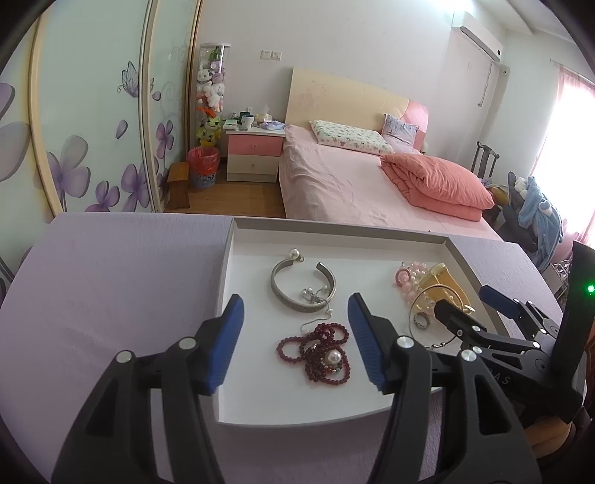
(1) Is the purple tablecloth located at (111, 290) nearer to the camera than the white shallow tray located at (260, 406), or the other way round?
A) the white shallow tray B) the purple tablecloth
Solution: A
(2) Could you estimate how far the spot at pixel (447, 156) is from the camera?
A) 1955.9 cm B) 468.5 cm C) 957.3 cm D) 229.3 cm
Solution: D
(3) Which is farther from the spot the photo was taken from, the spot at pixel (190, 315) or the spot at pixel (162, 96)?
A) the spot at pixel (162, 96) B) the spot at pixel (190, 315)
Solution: A
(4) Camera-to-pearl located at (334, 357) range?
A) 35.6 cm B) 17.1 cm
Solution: B
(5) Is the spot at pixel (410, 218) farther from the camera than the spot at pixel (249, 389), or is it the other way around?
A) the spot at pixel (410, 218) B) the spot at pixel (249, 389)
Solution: A
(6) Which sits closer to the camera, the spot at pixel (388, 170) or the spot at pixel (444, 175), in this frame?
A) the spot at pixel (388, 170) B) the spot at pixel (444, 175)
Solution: B
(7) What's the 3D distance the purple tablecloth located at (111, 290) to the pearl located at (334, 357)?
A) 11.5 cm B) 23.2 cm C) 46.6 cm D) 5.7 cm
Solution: B
